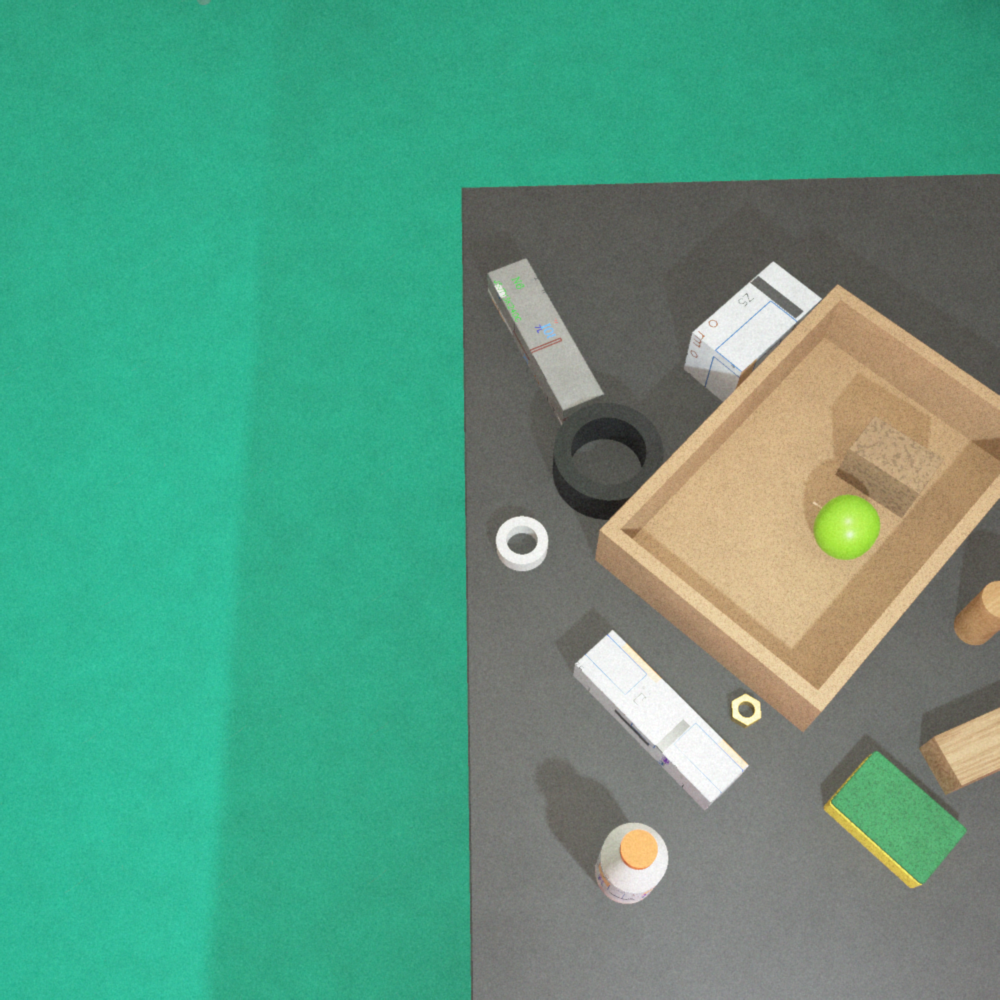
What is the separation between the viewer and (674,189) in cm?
141.1

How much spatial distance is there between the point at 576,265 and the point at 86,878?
1112 mm

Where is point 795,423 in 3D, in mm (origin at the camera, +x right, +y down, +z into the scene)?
(312, -81, 1276)

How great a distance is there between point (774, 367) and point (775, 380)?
0.045 meters

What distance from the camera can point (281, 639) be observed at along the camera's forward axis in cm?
187.1

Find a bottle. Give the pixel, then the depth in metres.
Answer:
(631, 863), 0.963 metres

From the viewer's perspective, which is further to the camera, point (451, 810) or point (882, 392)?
point (451, 810)

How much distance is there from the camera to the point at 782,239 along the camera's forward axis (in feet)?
4.525

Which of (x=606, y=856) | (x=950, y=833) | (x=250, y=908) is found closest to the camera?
(x=606, y=856)

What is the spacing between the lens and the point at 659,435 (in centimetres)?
122.1

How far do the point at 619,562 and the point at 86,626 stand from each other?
1051mm

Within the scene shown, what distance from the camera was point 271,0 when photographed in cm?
244.0

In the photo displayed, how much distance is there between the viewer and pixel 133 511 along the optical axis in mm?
1966

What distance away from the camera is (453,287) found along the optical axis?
2143 mm

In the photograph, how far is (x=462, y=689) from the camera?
1835 millimetres

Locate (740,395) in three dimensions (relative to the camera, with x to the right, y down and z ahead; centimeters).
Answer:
(24.1, -10.5, 120.8)

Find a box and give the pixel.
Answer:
[747, 330]

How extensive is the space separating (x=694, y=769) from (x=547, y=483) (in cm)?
33.3

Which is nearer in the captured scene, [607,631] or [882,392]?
[607,631]
